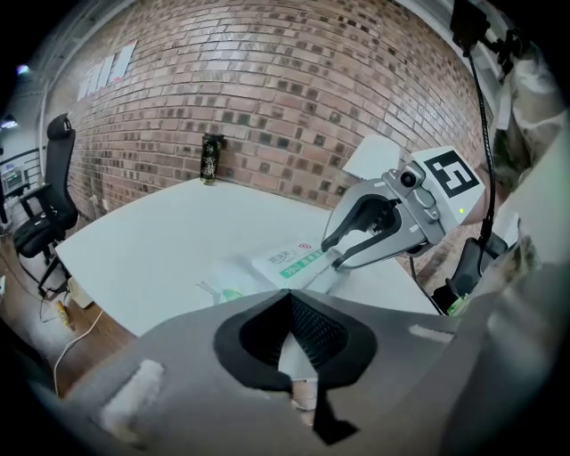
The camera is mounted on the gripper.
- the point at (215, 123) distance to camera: 46 centimetres
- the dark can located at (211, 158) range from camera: 46 centimetres
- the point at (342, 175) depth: 57 centimetres
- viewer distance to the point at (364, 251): 12 centimetres
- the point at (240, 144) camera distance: 51 centimetres
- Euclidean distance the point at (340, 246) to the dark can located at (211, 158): 56 centimetres
